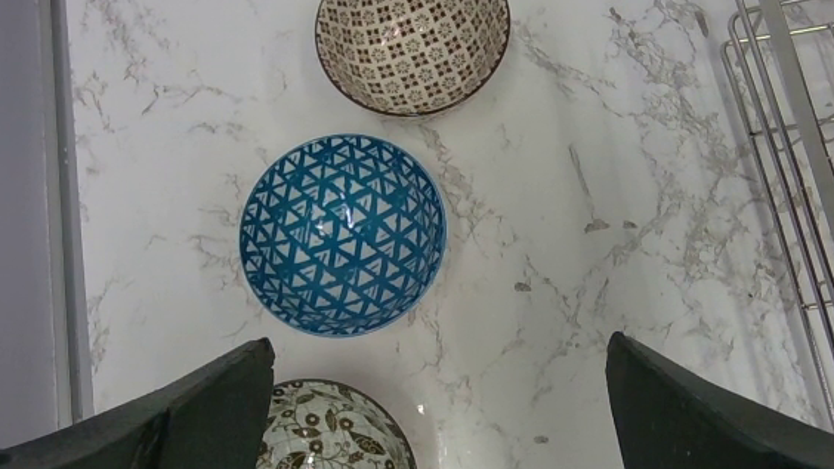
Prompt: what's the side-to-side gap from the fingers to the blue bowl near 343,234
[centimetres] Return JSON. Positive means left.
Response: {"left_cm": 6.3}

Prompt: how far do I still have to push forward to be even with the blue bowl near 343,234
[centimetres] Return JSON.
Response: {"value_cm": 17.9}

